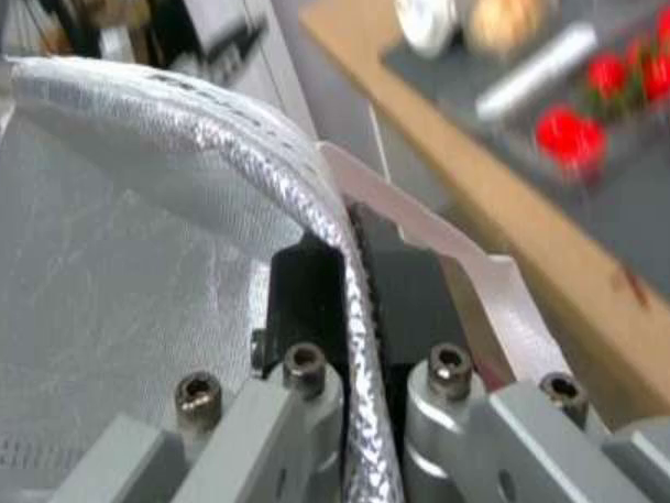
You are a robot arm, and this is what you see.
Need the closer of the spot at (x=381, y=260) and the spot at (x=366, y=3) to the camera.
spot at (x=381, y=260)
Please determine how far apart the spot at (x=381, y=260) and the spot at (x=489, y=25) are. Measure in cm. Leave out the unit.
49
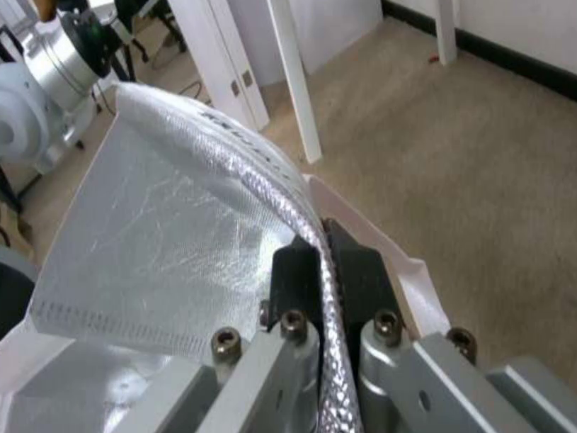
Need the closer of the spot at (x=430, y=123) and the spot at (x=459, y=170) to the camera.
spot at (x=459, y=170)
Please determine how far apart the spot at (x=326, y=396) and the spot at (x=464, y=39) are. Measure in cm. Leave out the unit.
131
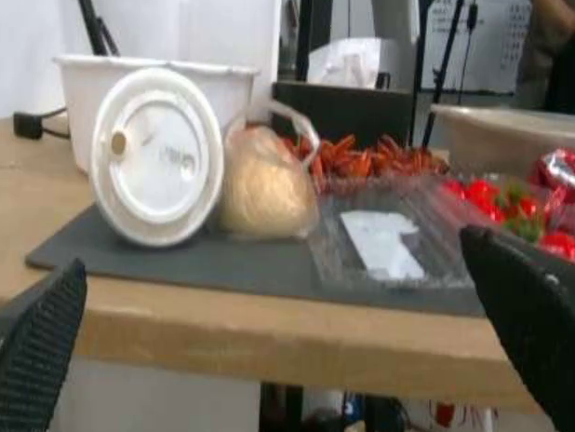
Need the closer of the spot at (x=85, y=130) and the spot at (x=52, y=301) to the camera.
spot at (x=52, y=301)
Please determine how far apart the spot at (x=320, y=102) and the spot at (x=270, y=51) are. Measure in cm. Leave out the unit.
12
